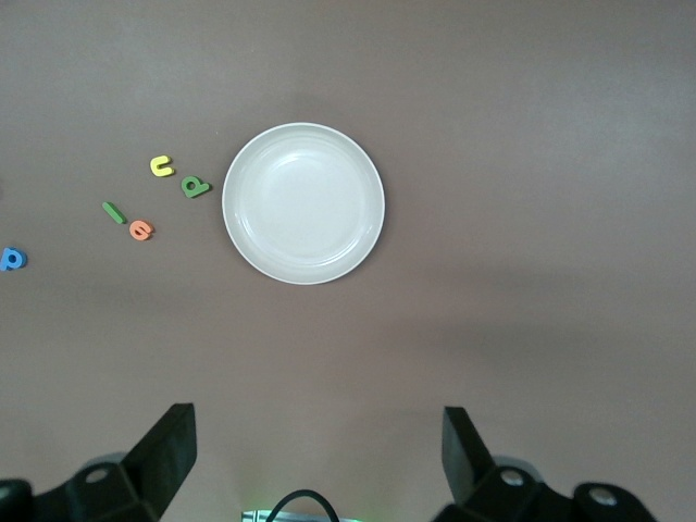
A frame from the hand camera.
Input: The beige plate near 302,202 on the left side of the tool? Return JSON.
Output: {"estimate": true}
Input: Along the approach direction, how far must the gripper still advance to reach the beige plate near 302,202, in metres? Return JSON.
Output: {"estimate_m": 0.384}
